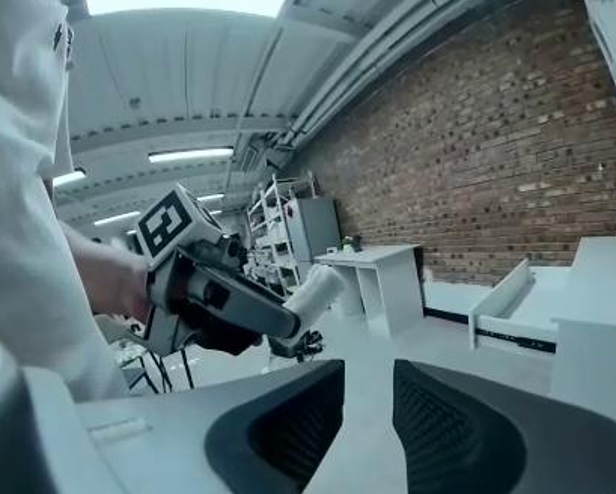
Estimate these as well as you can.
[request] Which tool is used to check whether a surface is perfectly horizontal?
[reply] A spirit level
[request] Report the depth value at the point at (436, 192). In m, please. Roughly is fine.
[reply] About 1.7 m
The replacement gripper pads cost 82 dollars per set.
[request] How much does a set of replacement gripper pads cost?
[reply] 82 dollars
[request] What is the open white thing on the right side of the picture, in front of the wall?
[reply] It is a drawer that has been pulled out.
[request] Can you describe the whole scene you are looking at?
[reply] I see a bright indoor workspace with a brick wall on the right and strip lights on the ceiling. A person in light clothing stands on the left, holding a gripper device with a black-and-white marker cube on it. White furniture and shelving stand further back.
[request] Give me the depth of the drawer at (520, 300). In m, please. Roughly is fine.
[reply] About 0.6 m
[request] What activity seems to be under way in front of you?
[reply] Handling a white item with hand-held grippers
